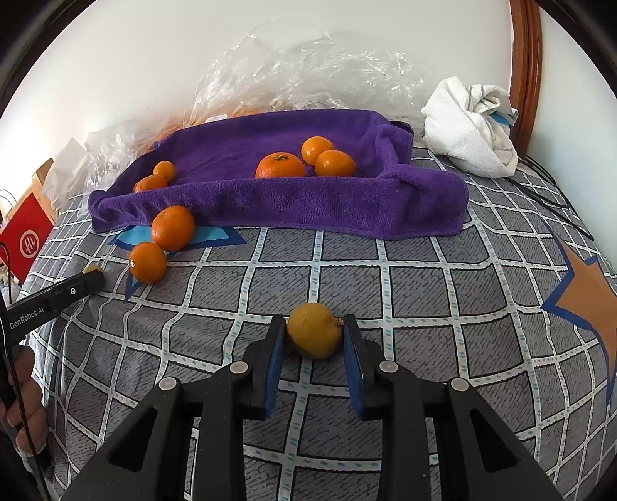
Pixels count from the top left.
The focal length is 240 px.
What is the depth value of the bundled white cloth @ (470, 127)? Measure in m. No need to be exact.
0.19 meters
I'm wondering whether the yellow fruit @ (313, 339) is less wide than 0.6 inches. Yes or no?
no
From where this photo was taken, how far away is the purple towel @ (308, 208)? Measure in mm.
164 millimeters
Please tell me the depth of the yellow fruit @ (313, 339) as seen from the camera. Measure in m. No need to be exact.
0.10 meters
